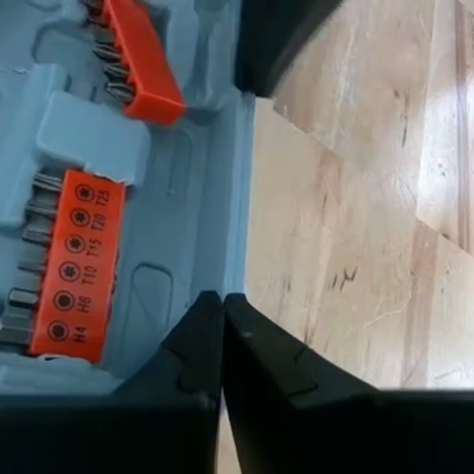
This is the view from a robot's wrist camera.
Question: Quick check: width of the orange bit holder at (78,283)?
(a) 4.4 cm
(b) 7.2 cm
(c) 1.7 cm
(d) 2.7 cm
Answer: c

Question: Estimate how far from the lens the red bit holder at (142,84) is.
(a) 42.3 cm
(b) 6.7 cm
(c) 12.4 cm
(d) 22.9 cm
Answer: c

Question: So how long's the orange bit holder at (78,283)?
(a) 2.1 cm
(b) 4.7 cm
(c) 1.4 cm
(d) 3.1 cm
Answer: b

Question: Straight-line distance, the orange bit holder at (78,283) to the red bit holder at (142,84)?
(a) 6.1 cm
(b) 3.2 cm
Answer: a

